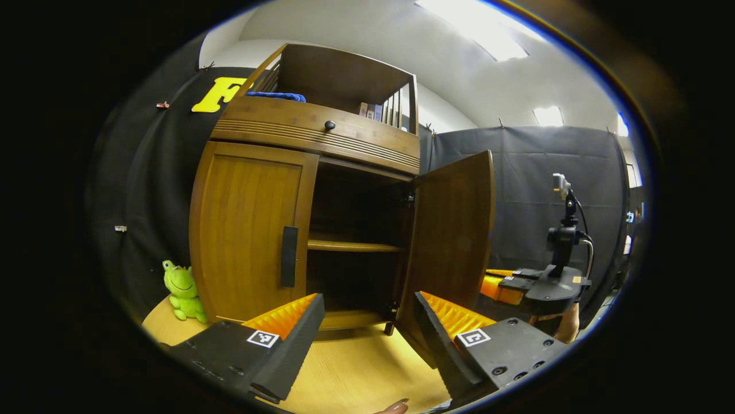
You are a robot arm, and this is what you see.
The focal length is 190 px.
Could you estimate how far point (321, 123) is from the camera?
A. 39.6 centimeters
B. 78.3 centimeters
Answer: A. 39.6 centimeters
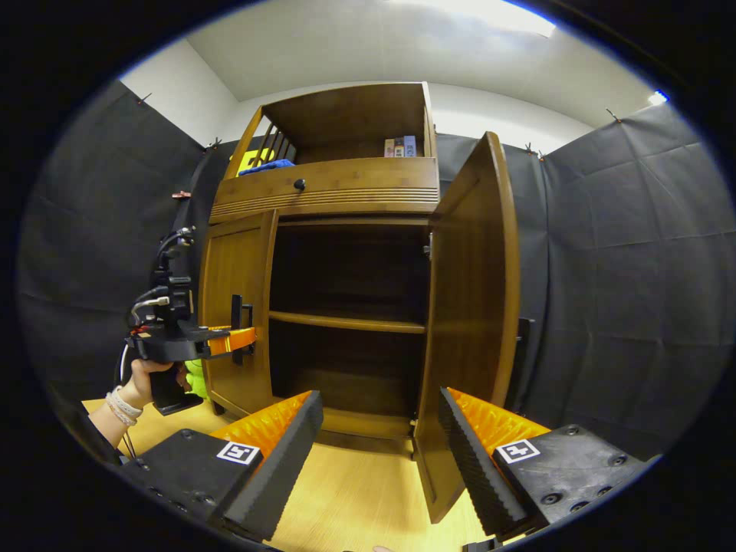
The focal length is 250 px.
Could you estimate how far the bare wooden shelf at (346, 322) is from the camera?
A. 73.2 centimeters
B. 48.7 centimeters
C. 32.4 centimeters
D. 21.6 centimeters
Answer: B. 48.7 centimeters
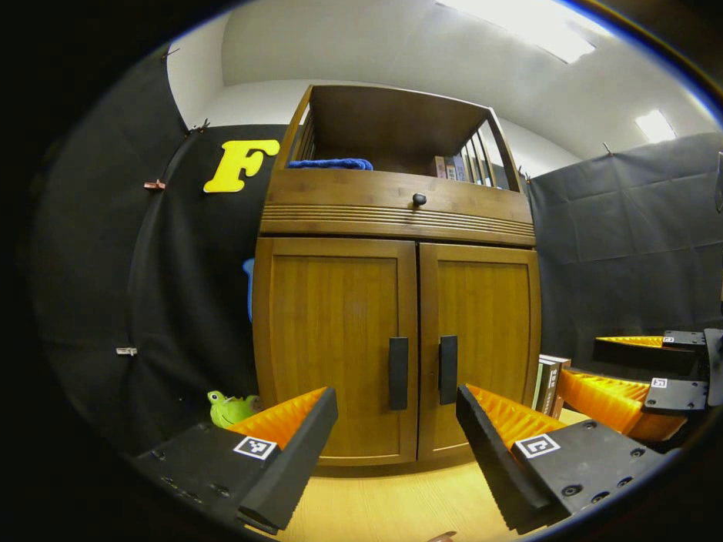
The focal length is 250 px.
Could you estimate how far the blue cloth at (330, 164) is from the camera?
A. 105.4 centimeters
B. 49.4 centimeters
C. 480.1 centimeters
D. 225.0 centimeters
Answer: B. 49.4 centimeters
